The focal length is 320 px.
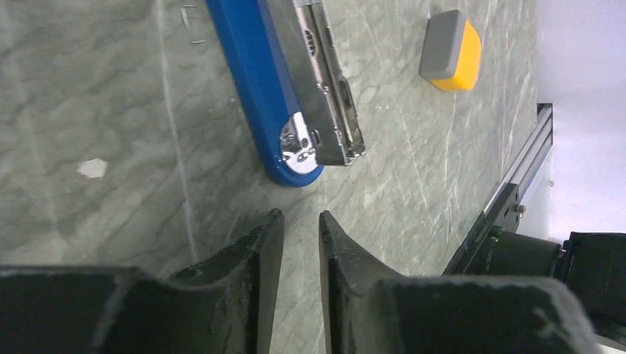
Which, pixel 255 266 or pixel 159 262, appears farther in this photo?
pixel 159 262

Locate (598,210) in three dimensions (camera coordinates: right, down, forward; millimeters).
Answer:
(474, 52, 522)

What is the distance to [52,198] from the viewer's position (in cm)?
9.5

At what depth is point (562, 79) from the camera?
454mm

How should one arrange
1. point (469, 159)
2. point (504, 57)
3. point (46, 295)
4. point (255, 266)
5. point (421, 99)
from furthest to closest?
point (504, 57)
point (469, 159)
point (421, 99)
point (255, 266)
point (46, 295)

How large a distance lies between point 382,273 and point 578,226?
0.663 m

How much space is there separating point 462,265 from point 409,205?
0.395 ft

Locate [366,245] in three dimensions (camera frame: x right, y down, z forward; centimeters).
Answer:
(3.5, 4.3, 20.6)

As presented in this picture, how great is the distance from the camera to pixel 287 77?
127mm

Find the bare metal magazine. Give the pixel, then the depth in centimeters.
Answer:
(328,96), 12.2 centimeters

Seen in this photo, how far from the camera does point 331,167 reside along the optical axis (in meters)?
0.175

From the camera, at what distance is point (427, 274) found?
10.64 inches

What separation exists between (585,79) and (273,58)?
0.510 metres

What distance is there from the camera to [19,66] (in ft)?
0.283

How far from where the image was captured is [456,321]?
3.2 cm

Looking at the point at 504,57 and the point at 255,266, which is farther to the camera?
the point at 504,57

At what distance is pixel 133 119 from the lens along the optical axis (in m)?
0.106

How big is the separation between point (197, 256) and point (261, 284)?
2.02 inches
